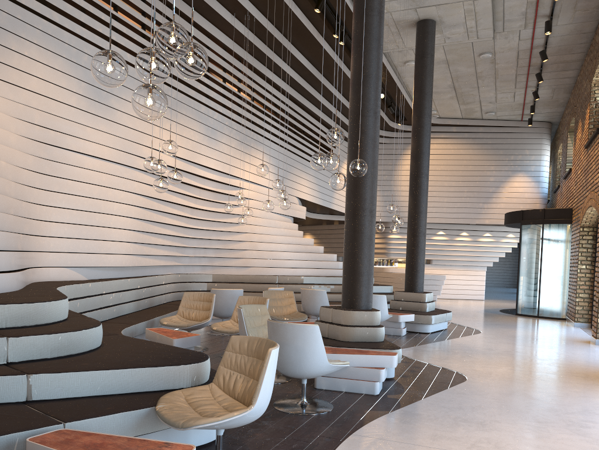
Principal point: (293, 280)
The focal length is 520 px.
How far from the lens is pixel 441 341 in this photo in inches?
336

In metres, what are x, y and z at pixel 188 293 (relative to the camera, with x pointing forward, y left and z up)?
(7.37, 1.51, -0.18)

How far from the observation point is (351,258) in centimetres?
612

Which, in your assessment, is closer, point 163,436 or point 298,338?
point 163,436

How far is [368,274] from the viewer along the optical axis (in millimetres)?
6127

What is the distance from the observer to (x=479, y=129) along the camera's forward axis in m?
17.3

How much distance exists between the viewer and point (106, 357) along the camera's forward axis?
3.56 metres

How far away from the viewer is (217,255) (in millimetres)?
10707

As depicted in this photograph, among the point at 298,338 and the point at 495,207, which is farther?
the point at 495,207

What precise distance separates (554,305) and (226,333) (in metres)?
9.90

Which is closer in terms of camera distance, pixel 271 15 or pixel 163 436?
pixel 163 436

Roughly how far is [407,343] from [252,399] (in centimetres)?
577

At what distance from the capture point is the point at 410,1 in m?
9.34

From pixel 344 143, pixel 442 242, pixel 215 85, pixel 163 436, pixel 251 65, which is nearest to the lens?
pixel 163 436

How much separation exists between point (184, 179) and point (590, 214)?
8.31 m

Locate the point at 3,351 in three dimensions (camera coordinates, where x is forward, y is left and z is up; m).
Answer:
(3.21, 1.81, -0.44)

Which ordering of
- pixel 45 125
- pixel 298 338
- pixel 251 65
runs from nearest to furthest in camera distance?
pixel 298 338
pixel 45 125
pixel 251 65

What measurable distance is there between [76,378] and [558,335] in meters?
9.30

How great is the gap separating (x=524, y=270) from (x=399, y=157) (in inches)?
253

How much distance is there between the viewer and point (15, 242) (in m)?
5.04

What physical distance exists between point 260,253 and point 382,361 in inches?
254

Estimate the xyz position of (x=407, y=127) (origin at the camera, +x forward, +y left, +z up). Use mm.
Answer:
(17467, -3858, 5188)

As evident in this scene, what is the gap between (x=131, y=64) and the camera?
7.38 m
